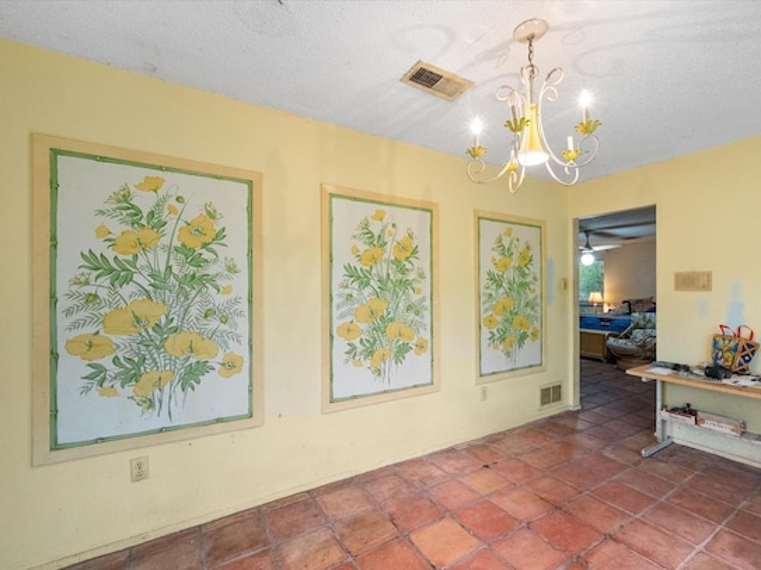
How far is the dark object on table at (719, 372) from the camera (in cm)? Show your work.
Edge pixels: (704, 369), (731, 375)
True span ~ 21.2 cm
Apparent span = sqrt((731 - 704)**2 + (375 - 369)**2) = 28 px
Focal length ~ 360 px
Distance from the camera = focal length * true span / apparent span = 360 * 21.2 / 28 = 272.6 cm
